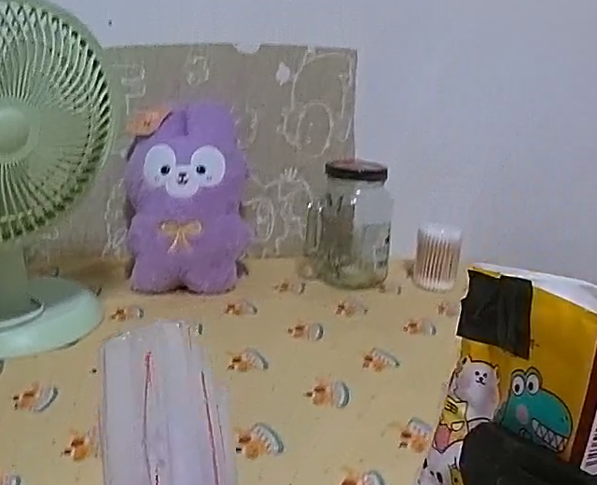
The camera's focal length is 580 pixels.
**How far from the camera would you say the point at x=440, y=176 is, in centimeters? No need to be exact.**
About 81 centimeters

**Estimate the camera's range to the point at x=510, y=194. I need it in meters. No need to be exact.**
About 0.84 meters

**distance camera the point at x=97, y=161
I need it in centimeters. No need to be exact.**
About 49 centimeters

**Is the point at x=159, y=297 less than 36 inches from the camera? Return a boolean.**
True

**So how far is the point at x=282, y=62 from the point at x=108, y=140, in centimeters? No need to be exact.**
About 30 centimeters

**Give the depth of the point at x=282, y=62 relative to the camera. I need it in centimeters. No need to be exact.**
About 72 centimeters

